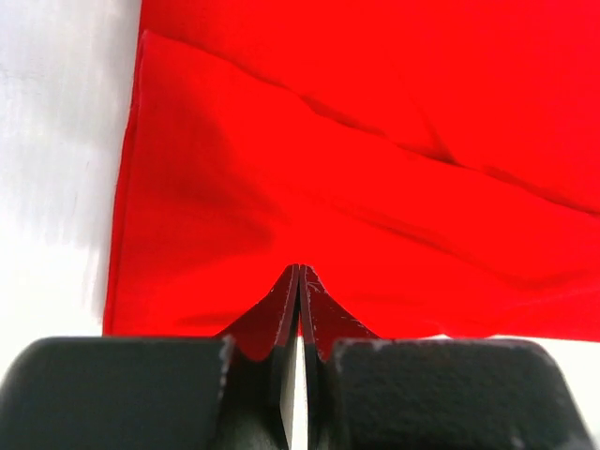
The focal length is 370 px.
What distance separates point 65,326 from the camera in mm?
154

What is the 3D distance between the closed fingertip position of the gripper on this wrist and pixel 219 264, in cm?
3.9

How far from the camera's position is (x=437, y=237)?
8.08 inches

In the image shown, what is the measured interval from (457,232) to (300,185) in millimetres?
101

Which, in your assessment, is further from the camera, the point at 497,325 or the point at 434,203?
the point at 497,325

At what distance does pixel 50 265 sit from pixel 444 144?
189 millimetres

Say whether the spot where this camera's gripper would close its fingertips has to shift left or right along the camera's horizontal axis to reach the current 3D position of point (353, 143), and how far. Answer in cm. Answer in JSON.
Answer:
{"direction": "right", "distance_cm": 2.8}

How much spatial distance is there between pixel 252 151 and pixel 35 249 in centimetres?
9.2

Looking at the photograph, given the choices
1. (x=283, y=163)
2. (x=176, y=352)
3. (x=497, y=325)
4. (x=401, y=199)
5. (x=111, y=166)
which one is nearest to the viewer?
(x=176, y=352)

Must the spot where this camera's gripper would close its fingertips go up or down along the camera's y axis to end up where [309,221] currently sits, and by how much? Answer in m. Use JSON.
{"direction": "up", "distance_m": 0.024}

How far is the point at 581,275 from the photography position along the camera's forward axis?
9.45 inches

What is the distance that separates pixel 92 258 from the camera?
5.91 inches

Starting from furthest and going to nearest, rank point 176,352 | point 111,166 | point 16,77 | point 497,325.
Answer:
point 497,325 → point 111,166 → point 16,77 → point 176,352

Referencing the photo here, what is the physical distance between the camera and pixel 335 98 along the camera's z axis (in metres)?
0.163

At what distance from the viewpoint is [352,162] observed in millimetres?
174

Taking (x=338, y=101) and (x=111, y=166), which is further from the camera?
(x=338, y=101)

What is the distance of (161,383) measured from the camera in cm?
3.0

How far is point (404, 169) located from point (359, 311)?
0.080 m

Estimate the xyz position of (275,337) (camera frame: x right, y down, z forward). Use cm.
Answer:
(-0.5, 2.1, 7.7)

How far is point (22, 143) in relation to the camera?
0.125 meters

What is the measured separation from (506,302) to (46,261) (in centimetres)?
25.6

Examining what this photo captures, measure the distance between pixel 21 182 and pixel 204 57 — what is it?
8.0 centimetres

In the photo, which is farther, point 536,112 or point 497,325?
point 497,325

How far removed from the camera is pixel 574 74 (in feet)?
0.620

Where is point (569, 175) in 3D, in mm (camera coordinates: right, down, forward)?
(163, -36, 214)

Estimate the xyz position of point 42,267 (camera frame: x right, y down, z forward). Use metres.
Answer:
(-0.100, 0.012, 0.142)

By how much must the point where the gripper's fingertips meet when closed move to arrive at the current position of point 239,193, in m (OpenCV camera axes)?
(-0.024, -0.035, 0.009)
